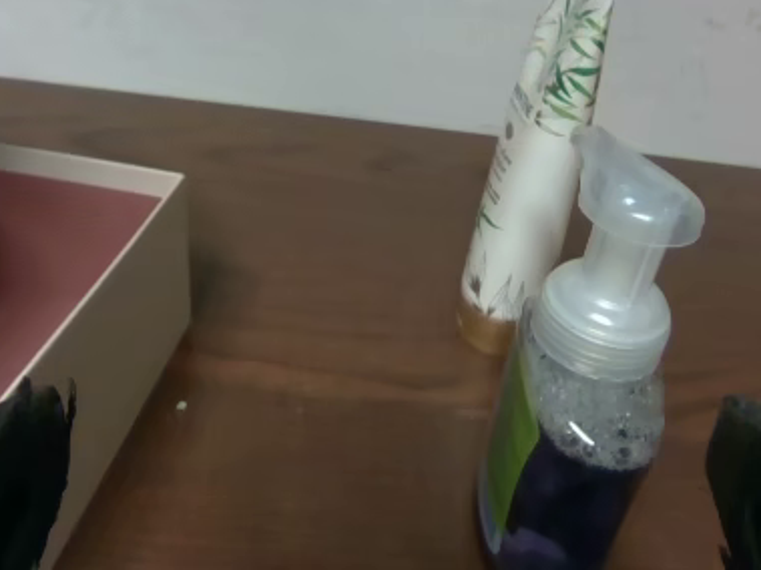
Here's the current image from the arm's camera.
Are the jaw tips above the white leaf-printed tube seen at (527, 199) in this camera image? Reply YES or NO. NO.
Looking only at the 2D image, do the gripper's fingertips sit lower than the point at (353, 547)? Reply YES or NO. NO.
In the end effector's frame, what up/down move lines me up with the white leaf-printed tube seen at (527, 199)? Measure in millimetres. Down: 54 millimetres.
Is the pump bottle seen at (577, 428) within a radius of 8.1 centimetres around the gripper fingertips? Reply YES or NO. NO.
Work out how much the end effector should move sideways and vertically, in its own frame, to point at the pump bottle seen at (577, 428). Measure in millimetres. Right: 56 millimetres, down: 68 millimetres.
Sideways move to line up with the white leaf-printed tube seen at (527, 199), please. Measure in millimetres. Right: 65 millimetres.
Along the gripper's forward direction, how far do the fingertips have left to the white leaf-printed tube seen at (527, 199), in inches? 8.3 inches.
